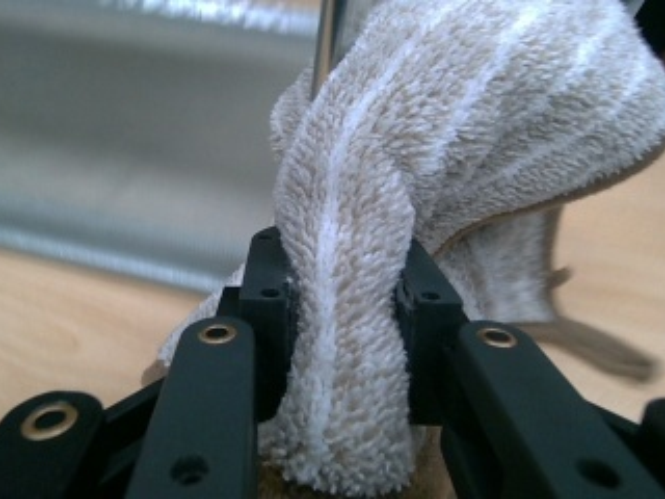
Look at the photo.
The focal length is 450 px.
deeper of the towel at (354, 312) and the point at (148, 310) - the point at (148, 310)
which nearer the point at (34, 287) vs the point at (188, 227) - the point at (34, 287)
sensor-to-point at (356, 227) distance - 9.1 centimetres
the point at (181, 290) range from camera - 18.9 centimetres
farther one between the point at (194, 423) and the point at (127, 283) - the point at (127, 283)
